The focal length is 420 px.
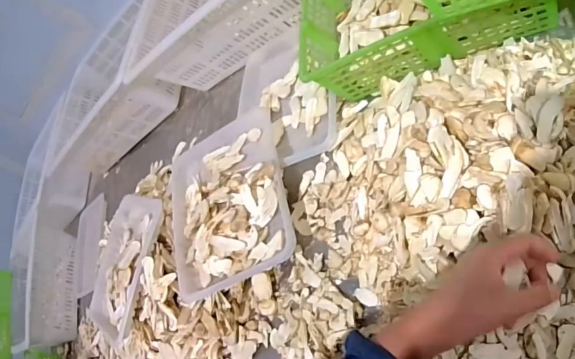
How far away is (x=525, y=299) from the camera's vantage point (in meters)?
0.260

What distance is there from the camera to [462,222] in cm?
39.2

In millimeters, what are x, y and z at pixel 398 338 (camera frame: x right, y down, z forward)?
(79, 120, 288)

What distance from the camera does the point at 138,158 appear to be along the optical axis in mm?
1099

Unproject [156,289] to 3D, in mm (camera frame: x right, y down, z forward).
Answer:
(-224, 169, 643)

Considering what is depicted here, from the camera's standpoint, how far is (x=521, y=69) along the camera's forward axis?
388 mm

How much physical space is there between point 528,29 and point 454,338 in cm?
37.9

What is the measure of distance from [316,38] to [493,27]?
25.4 cm

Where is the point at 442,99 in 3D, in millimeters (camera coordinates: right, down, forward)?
(173, -94, 446)

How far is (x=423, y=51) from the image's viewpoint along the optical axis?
0.488 m

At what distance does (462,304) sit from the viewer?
0.265m

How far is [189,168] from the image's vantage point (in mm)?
729

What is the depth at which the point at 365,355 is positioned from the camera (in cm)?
29.3

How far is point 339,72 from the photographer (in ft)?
1.705
